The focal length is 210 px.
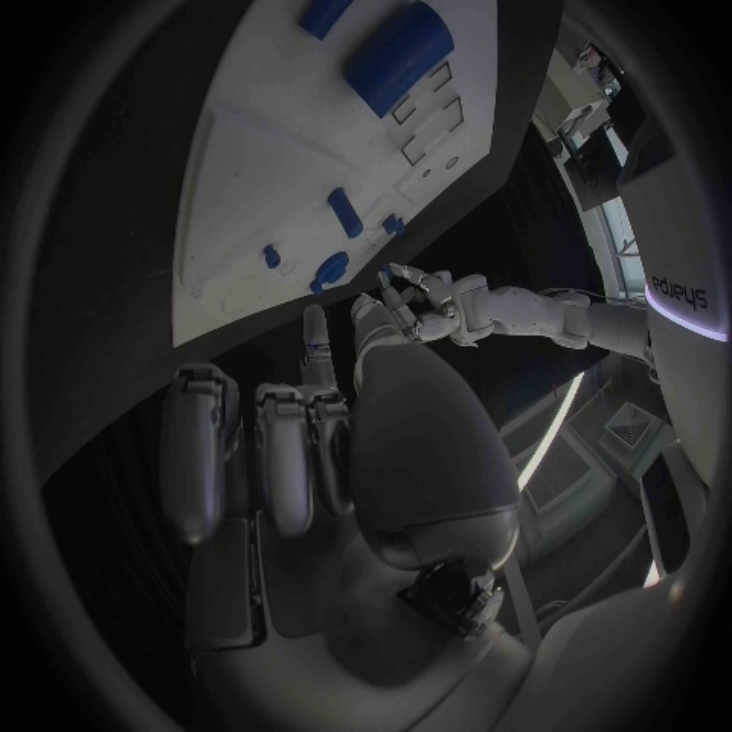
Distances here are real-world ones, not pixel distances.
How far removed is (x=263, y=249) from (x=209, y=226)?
0.204 feet

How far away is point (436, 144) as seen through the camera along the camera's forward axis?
180mm

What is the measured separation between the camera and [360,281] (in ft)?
1.799

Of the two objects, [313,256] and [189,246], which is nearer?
[189,246]

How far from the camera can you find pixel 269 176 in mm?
101

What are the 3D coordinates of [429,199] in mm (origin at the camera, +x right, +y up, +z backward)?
(125, 245, -317)

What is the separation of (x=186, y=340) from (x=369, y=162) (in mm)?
255

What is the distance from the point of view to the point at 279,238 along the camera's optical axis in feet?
0.535

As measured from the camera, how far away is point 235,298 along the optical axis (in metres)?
0.209

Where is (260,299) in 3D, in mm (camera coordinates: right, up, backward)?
(-139, 73, -257)

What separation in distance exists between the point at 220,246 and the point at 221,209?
0.092ft

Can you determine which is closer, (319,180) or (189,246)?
(189,246)

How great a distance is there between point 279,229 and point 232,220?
0.049 meters

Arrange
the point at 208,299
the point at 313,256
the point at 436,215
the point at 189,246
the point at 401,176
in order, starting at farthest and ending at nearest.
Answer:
the point at 436,215, the point at 313,256, the point at 401,176, the point at 208,299, the point at 189,246

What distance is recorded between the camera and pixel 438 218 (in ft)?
1.551

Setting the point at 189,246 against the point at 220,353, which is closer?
the point at 189,246

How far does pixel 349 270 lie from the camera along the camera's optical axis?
41.2cm

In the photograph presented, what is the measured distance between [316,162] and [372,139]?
0.063 meters

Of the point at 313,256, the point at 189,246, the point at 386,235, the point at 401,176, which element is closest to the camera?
the point at 189,246

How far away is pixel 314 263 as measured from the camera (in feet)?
0.909

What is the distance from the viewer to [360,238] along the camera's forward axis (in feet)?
1.005

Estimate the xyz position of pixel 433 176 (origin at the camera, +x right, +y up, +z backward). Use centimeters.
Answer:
(10.5, 22.0, -23.8)

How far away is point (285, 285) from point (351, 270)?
17.9 centimetres
